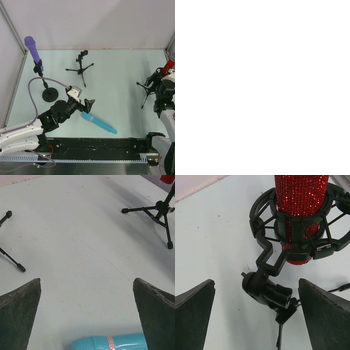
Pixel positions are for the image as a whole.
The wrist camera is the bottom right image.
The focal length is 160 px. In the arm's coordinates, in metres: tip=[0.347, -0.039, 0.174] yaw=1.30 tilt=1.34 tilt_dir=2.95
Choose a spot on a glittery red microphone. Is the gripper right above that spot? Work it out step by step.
Glittery red microphone: pixel (300, 197)
Where the gripper would land: (284, 309)
Gap right in the image ≈ 0.049 m
Gap up in the image ≈ 0.043 m
Image right, in the arm's axes = (cos(yaw), sin(yaw)) = (cos(1.30), sin(1.30)) = (0.267, 0.964)
Image up, in the arm's axes = (-sin(yaw), cos(yaw)) = (-0.964, 0.267)
Move = gap right × image right + gap up × image up = 0.049 × (0.267, 0.964) + 0.043 × (-0.964, 0.267) = (-0.028, 0.059) m
Target = tip + move = (0.347, -0.039) + (-0.028, 0.059) = (0.319, 0.020) m
Length of the move = √((-0.028)² + 0.059²) = 0.065 m
Lined up (within 0.02 m)? 0.065 ≥ 0.02, so no
